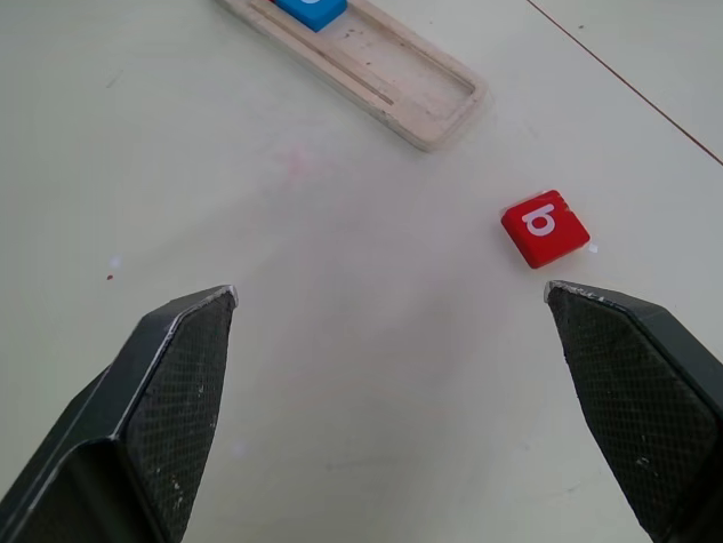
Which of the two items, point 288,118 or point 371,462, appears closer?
point 371,462

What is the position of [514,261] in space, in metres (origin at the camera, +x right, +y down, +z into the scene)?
(0.069, -0.005, 0.202)

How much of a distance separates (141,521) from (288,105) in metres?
0.209

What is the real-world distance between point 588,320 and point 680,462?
2.9cm

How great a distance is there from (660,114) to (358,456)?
0.236 meters

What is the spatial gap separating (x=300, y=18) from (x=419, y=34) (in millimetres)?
68

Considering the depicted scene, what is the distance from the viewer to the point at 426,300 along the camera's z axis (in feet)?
0.625

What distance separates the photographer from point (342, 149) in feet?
0.728

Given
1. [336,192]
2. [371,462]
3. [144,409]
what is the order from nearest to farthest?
[144,409] → [371,462] → [336,192]

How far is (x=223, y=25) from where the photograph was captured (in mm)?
250

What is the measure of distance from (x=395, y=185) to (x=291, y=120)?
6.4cm

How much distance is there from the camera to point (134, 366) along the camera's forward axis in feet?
0.207

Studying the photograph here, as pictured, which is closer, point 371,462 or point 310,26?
point 371,462

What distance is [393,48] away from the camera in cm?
25.2

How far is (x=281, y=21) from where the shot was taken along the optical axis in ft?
0.812

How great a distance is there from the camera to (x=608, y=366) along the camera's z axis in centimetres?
7.9

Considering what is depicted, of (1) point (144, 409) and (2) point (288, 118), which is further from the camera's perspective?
(2) point (288, 118)

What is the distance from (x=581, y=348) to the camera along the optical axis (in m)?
0.089

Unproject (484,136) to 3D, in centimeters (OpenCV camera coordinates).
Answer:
(6.3, -6.9, 23.0)

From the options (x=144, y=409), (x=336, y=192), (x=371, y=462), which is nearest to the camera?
(x=144, y=409)

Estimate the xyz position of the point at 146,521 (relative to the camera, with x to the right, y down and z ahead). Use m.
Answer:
(-0.029, 0.034, 0.060)

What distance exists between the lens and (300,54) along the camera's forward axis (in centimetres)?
24.1

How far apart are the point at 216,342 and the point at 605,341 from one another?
7.2cm
